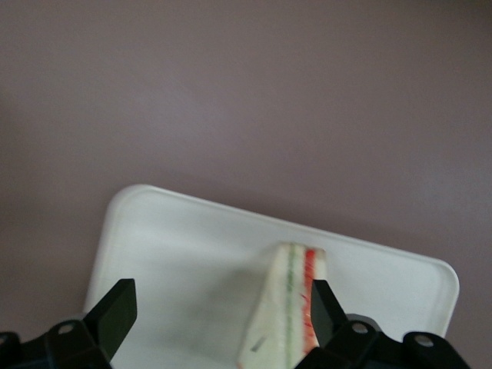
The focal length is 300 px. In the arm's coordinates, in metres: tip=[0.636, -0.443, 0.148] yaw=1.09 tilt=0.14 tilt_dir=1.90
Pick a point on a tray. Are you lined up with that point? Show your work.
Tray: at (177, 246)
Where the gripper would land: (222, 230)
Gap right in the picture: about -0.046 m
Gap up in the picture: about -0.015 m
Picture right, in the arm's axes = (cos(yaw), sin(yaw)) = (cos(1.09), sin(1.09)) = (0.462, 0.887)
Picture up, in the arm's axes = (-sin(yaw), cos(yaw)) = (-0.887, 0.462)
Move = gap right * picture right + gap up * picture up = -0.046 * (0.462, 0.887) + (-0.015) * (-0.887, 0.462) = (-0.008, -0.048) m
Goal = tip + move = (0.636, -0.443) + (-0.008, -0.048) = (0.628, -0.491) m
Distance to move = sqrt((-0.008)^2 + (-0.048)^2) = 0.049 m
Lined up (within 0.02 m)? 0.049 >= 0.02, so no
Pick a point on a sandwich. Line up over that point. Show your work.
Sandwich: at (287, 307)
Where the gripper would land: (222, 230)
Gap right in the picture: about 0.059 m
Gap up in the picture: about -0.068 m
Picture right, in the arm's axes = (cos(yaw), sin(yaw)) = (cos(1.09), sin(1.09)) = (0.462, 0.887)
Picture up, in the arm's axes = (-sin(yaw), cos(yaw)) = (-0.887, 0.462)
Move = gap right * picture right + gap up * picture up = 0.059 * (0.462, 0.887) + (-0.068) * (-0.887, 0.462) = (0.088, 0.021) m
Goal = tip + move = (0.636, -0.443) + (0.088, 0.021) = (0.724, -0.422) m
Distance to move = sqrt(0.088^2 + 0.021^2) = 0.090 m
Lined up to begin with (within 0.02 m)? 0.090 >= 0.02, so no
